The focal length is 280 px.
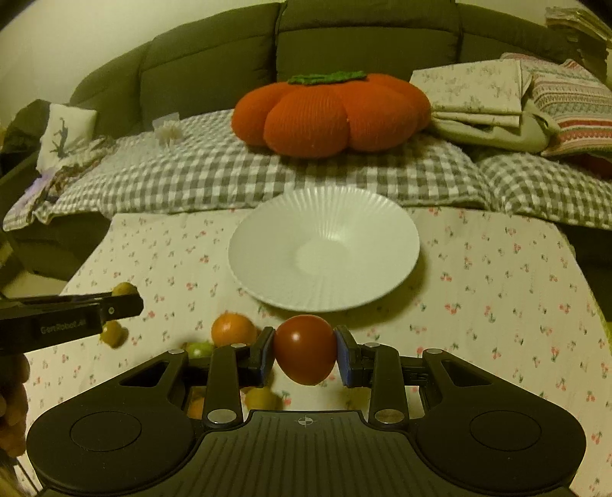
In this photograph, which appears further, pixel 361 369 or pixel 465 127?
pixel 465 127

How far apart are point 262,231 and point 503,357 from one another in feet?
1.001

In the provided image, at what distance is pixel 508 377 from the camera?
0.645 feet

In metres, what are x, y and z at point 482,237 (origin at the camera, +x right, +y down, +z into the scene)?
(0.234, -0.035, 0.329)

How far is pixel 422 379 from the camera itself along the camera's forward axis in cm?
8.3

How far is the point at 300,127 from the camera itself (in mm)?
368

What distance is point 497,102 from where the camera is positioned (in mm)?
396

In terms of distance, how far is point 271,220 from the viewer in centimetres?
36.3

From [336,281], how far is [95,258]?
0.425m

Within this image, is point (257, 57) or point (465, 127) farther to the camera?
point (257, 57)

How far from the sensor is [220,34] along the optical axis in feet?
2.369

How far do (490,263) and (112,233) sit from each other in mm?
620

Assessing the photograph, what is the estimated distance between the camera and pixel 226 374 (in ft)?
0.253

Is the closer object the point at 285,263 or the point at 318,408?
the point at 318,408

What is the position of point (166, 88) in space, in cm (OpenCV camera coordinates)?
(-52.4, -65.8, 82.5)

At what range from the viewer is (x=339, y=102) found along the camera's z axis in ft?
1.198

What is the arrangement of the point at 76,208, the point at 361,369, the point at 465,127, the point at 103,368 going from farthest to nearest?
the point at 76,208, the point at 465,127, the point at 103,368, the point at 361,369

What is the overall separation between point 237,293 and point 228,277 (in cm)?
3.1

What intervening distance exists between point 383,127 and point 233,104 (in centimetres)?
65.9

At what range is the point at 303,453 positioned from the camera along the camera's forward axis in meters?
0.046

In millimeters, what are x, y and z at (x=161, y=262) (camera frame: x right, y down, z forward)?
(-210, -2, 375)

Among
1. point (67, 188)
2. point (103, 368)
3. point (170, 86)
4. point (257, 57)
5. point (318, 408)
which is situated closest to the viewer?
point (318, 408)

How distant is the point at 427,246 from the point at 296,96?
29.1 centimetres
